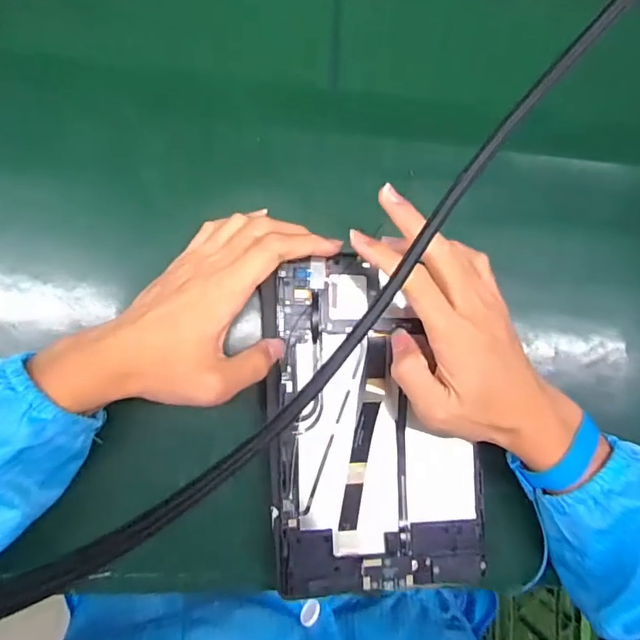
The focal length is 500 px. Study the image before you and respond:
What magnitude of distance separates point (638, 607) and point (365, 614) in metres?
0.19

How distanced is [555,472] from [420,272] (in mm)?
167

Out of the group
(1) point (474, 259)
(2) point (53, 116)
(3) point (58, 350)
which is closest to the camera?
(3) point (58, 350)

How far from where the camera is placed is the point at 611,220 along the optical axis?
0.43 metres

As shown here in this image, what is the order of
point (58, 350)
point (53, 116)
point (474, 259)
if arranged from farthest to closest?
point (53, 116), point (474, 259), point (58, 350)

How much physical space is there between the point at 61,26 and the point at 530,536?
55.4 centimetres

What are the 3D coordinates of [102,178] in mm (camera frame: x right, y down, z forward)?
(-175, -114, 404)

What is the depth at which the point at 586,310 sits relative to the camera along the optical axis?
1.405 feet

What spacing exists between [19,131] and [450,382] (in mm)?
375

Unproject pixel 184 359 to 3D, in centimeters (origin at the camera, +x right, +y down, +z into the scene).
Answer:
(-8.4, 2.4, 31.4)

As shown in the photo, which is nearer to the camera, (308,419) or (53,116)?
(308,419)

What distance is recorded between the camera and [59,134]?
0.40 metres

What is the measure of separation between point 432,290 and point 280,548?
20.7cm

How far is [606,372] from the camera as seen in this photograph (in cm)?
42.2

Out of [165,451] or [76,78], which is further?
[76,78]

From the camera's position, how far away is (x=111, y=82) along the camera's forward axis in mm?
414

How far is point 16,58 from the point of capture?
1.294 ft

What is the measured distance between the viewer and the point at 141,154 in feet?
1.36

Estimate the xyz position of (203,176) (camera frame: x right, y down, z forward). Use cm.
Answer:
(-9.7, -11.9, 41.7)

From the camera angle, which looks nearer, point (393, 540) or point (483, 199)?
point (393, 540)

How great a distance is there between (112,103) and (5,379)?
0.794 ft

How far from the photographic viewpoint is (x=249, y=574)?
0.37m

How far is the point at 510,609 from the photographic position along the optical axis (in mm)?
853
